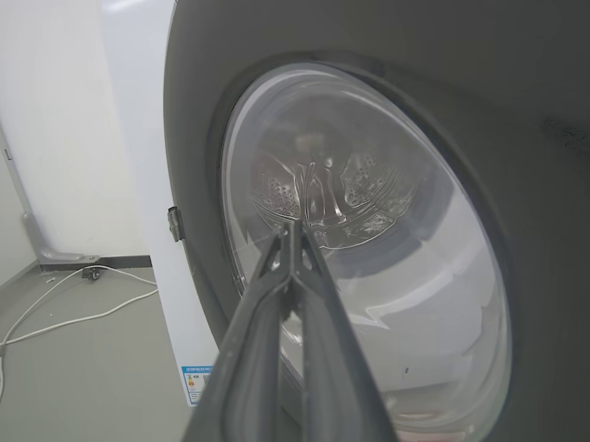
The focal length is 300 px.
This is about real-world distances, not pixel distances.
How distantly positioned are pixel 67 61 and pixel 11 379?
34.20 inches

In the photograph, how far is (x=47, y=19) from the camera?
31.55 inches

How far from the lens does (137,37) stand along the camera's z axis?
34.7 centimetres

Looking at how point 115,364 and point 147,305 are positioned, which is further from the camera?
point 147,305

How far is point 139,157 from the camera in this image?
1.326ft

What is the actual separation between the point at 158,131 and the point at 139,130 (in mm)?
24

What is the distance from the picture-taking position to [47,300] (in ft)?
3.282

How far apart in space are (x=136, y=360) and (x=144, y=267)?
46.2cm

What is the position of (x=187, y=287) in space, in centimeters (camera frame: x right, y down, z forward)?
(-17.3, 10.8, 49.4)

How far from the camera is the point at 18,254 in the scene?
1.022 metres

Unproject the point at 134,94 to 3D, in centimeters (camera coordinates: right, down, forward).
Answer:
(-20.1, -15.9, 37.3)

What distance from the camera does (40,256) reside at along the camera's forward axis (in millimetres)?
1095

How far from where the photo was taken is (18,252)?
3.351 ft

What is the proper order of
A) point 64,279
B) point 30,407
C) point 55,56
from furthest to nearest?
point 64,279
point 55,56
point 30,407

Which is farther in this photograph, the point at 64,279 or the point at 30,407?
the point at 64,279

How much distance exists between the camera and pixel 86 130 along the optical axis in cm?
93.8

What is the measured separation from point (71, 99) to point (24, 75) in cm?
14.6

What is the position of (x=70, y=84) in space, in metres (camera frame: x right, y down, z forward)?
(-0.673, -0.410, 0.878)

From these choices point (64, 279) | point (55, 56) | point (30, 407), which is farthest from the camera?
point (64, 279)

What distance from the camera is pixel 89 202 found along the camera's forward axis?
1.044 m

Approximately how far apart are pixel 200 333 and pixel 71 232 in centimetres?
86.5

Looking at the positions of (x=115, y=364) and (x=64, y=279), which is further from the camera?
(x=64, y=279)

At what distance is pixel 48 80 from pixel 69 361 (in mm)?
805
